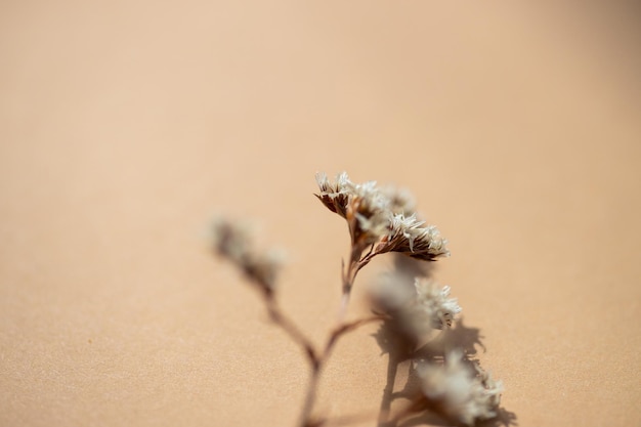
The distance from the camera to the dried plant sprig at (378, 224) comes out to 3 inches.
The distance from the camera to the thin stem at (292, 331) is 3 inches.
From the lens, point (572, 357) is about 4 inches away.
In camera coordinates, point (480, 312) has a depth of 4 inches.
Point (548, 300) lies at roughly 4 inches from the camera.
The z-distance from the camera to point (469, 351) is 4 inches.
